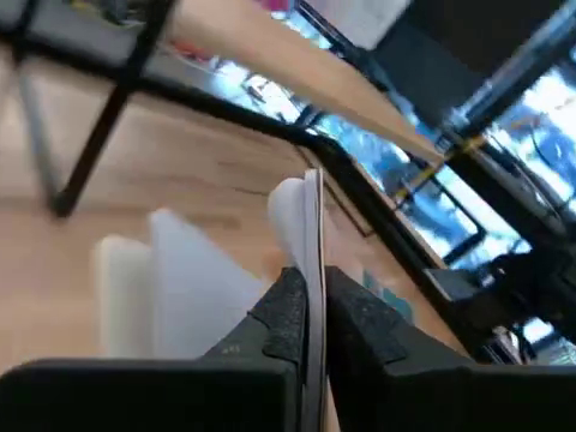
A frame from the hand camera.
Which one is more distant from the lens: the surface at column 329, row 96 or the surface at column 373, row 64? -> the surface at column 373, row 64
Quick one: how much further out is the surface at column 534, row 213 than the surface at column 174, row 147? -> approximately 41.1 cm
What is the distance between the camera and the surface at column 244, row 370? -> approximately 3.5 cm
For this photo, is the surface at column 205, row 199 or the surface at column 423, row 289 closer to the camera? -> the surface at column 205, row 199
